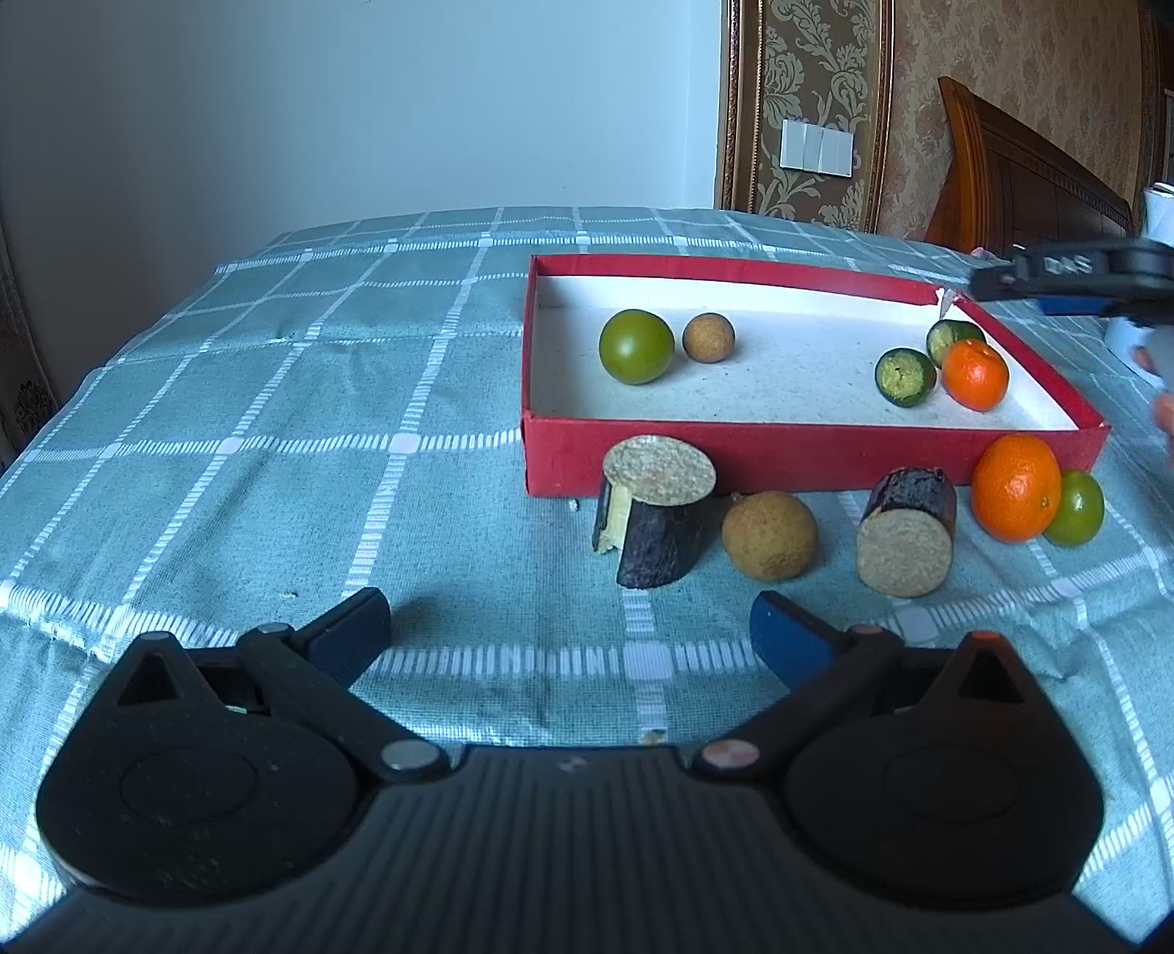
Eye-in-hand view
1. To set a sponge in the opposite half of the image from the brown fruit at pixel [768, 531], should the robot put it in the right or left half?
left
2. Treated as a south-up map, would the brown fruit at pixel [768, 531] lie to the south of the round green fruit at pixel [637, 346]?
no
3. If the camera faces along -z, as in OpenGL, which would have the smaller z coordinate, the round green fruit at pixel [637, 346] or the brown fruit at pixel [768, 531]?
the round green fruit
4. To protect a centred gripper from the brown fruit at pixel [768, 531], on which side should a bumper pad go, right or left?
right
